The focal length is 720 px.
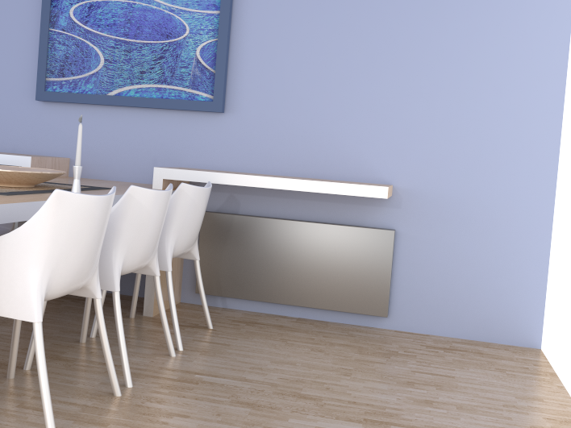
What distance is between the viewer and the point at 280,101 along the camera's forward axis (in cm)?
427

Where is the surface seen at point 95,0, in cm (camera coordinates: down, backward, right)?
(-134, -439, -119)

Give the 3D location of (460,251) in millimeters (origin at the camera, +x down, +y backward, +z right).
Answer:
(209, -4119, 990)

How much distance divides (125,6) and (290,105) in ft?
3.96

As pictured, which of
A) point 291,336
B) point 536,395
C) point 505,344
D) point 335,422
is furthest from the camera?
point 505,344

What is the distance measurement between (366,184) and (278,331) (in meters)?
0.93

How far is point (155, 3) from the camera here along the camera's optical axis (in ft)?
14.2

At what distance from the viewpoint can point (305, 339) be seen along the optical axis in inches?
150

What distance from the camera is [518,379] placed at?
3.43 metres

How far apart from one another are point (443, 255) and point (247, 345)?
1.29 m

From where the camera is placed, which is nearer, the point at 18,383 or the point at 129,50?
the point at 18,383

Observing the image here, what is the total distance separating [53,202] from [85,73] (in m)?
2.42

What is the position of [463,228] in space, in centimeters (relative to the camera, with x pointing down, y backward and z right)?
(8, -411, 101)

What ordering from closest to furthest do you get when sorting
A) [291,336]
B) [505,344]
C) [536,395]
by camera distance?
1. [536,395]
2. [291,336]
3. [505,344]

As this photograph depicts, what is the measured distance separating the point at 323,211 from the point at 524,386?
59.1 inches

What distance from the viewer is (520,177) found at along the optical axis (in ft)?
13.2

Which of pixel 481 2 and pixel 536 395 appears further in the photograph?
pixel 481 2

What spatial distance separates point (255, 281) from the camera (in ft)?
14.1

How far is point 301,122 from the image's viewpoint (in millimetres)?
4253

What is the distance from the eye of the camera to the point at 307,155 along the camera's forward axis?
426 centimetres

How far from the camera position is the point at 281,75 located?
426cm

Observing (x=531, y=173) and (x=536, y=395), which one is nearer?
(x=536, y=395)

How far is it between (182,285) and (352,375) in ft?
5.10
